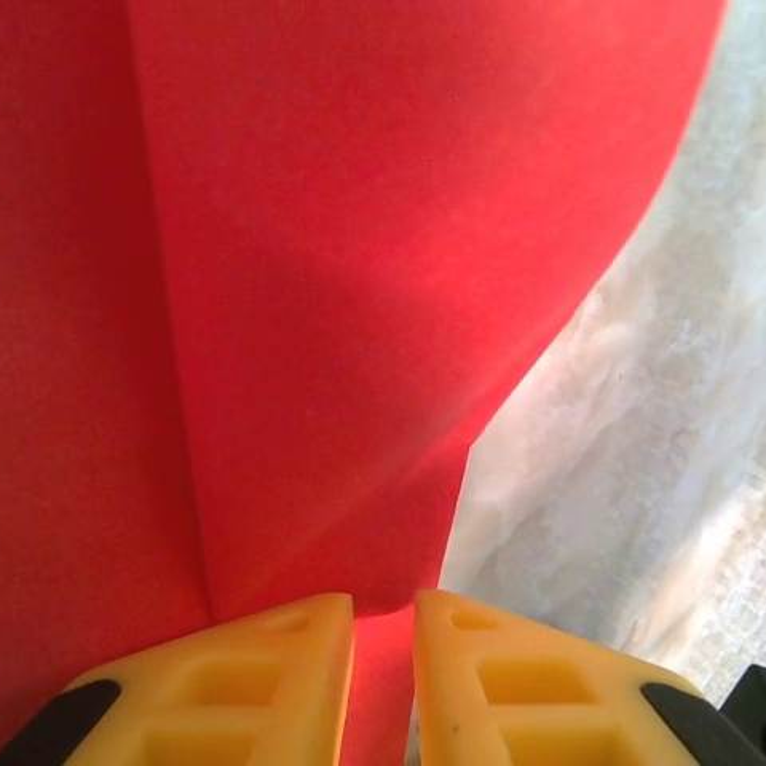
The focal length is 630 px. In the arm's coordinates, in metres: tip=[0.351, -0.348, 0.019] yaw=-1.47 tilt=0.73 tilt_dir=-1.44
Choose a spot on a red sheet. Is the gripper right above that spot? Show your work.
Red sheet: pixel (399, 184)
Going straight down, the gripper lands at: (363, 605)
Gap right in the image: about 0.008 m
Gap up in the image: about 0.060 m
Image right, in the arm's axes = (cos(yaw), sin(yaw)) = (cos(-1.47), sin(-1.47)) = (0.101, -0.995)
Image up, in the arm's axes = (-sin(yaw), cos(yaw)) = (0.995, 0.101)
Move = gap right * image right + gap up * image up = 0.008 * (0.101, -0.995) + 0.060 * (0.995, 0.101) = (0.061, -0.002) m
Goal = tip + move = (0.351, -0.348) + (0.061, -0.002) = (0.412, -0.350) m
Distance to move = sqrt(0.061^2 + (-0.002)^2) = 0.061 m
Lined up (within 0.02 m)? 0.061 >= 0.02, so no
